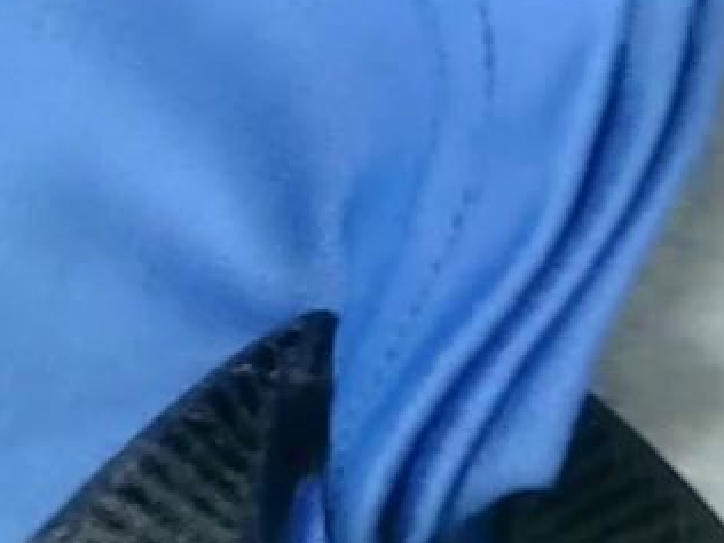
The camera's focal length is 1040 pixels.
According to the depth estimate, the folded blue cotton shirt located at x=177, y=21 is eleven centimetres from the camera.
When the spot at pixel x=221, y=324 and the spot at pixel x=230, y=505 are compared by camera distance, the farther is the spot at pixel x=221, y=324.
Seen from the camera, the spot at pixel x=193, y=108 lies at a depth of twelve centimetres.
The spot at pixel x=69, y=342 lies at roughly thirteen centimetres from the camera.
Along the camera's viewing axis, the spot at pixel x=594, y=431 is eleven centimetres out.
